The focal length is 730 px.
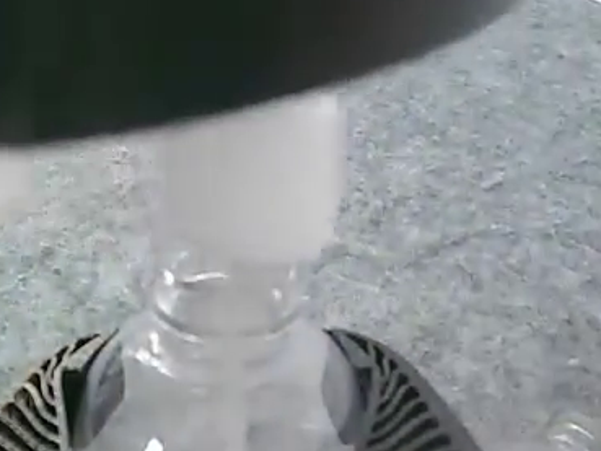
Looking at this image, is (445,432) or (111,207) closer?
(445,432)

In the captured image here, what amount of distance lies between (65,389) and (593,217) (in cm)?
26.4

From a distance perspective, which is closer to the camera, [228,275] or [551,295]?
[228,275]

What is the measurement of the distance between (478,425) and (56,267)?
16.6 centimetres

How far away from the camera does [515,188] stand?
12.69 inches

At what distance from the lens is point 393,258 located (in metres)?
0.295

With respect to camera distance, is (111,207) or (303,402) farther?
(111,207)

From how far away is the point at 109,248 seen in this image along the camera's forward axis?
0.292 meters

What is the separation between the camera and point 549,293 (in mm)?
289

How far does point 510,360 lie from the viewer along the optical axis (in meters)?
0.271

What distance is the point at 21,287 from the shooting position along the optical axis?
279 mm

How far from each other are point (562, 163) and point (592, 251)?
49 millimetres

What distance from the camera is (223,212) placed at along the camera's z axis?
96 millimetres

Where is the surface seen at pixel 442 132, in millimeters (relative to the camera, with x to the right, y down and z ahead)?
(65, -43, 341)

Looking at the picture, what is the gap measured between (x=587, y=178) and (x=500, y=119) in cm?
4.7

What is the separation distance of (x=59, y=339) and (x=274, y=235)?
0.189 meters

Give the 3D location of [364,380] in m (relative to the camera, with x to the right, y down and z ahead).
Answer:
(0.009, 0.023, 0.112)

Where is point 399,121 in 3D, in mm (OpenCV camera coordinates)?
(46, -49, 344)

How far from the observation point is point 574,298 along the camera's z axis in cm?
28.9

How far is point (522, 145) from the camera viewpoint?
33.9cm

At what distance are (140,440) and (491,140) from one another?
267mm
